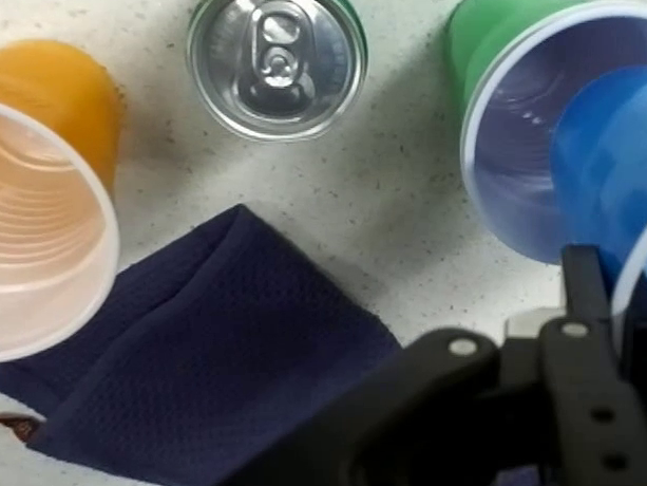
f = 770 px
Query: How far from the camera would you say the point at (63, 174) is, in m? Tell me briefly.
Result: The point at (63, 174) is at a depth of 0.353 metres.
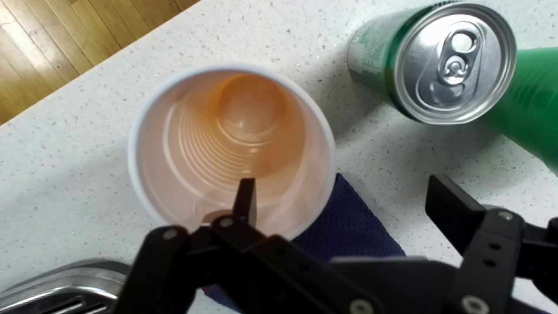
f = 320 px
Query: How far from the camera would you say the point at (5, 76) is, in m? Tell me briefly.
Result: The point at (5, 76) is at a depth of 1.046 metres.
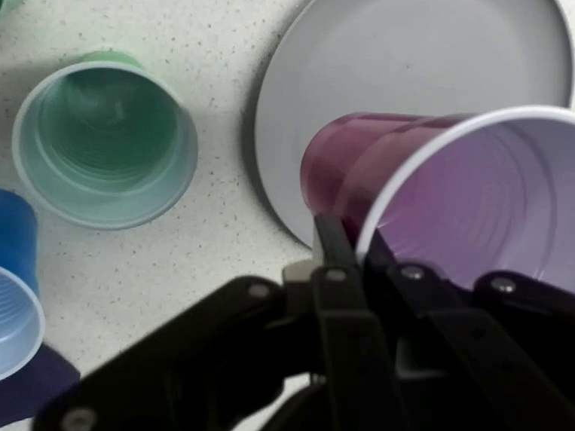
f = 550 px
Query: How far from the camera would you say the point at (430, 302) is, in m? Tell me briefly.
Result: The point at (430, 302) is at a depth of 0.118 metres.
